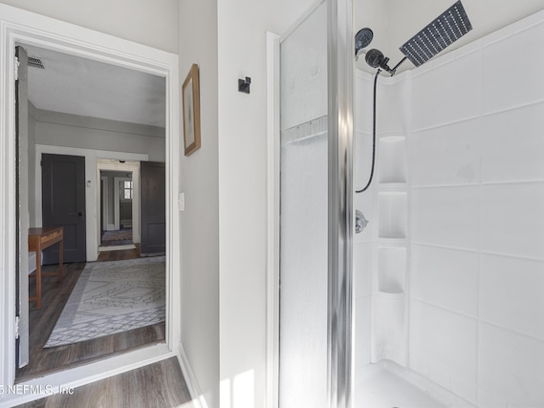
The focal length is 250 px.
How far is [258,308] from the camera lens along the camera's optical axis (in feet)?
3.68

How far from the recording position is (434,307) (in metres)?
1.50

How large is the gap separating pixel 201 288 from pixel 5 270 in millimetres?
1114

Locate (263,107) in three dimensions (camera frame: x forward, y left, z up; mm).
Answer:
(1124, 37, 434)

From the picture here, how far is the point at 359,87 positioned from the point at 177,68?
1300 mm

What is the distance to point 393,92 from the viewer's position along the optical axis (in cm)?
170

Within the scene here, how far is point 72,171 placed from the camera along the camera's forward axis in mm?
4521

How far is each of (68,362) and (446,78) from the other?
3031mm

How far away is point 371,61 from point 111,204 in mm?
11364

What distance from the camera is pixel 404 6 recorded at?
1.66 metres

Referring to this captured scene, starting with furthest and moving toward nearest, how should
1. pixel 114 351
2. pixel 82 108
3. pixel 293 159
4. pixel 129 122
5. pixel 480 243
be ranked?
1. pixel 129 122
2. pixel 82 108
3. pixel 114 351
4. pixel 480 243
5. pixel 293 159

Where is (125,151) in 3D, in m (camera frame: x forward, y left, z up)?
(4.91, 2.84, 1.03)

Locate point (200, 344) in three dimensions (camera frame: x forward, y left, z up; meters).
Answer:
(1.34, 0.38, -0.75)

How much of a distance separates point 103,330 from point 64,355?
36cm

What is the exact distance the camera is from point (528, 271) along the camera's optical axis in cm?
113

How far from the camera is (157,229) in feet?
17.7

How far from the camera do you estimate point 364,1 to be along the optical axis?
1658 millimetres

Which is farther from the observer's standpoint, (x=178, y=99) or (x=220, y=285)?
(x=178, y=99)

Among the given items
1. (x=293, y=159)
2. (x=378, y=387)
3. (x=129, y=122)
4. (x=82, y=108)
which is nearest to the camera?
(x=293, y=159)

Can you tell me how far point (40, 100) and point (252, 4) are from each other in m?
4.47

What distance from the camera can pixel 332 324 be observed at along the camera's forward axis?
729 mm

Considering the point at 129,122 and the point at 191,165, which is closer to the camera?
the point at 191,165

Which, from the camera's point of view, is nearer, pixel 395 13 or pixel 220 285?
pixel 220 285
